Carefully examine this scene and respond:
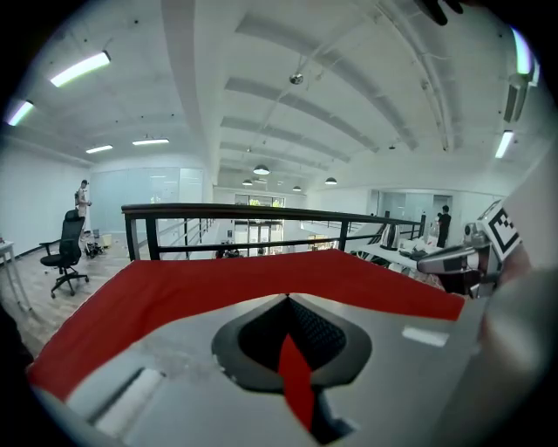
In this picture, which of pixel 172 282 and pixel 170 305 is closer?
pixel 170 305

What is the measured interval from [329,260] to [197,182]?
537.2 cm

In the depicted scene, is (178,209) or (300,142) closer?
(178,209)

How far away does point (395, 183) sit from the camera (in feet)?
12.819

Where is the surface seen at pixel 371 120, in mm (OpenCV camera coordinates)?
(2498, -3066, 2722)

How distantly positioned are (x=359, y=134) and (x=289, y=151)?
2862 millimetres

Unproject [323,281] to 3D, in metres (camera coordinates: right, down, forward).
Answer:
(0.151, 0.208, 0.484)

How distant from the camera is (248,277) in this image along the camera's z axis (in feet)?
1.579

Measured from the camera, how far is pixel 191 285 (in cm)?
36.7

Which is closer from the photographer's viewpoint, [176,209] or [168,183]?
[176,209]

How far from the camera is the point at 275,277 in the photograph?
0.499 metres

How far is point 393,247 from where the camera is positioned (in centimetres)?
85.0

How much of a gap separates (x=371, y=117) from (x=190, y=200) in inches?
253.34

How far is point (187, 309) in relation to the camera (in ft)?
0.859

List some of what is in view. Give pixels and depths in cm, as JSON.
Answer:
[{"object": "railing", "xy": [217, 210], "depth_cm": 65.0}]

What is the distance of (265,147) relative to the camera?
196.19 inches

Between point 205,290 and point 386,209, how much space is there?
7615 mm

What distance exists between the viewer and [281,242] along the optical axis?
895 mm
